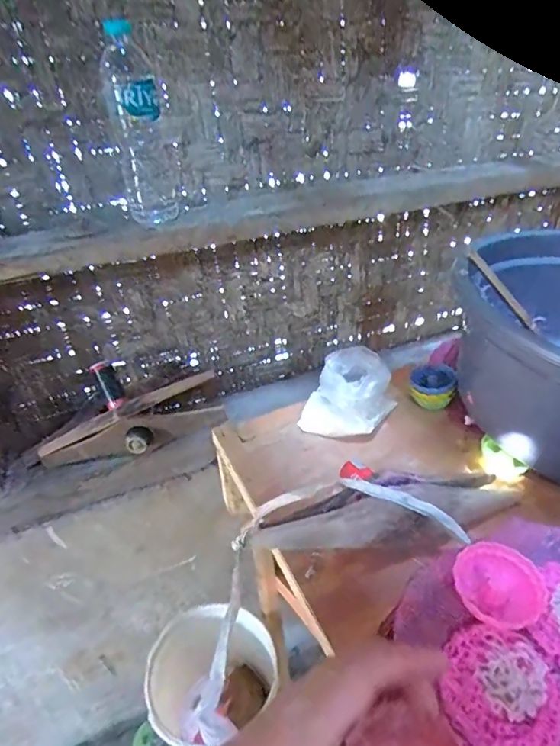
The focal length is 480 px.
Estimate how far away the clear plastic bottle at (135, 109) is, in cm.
63.0
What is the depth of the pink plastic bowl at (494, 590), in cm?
35.8
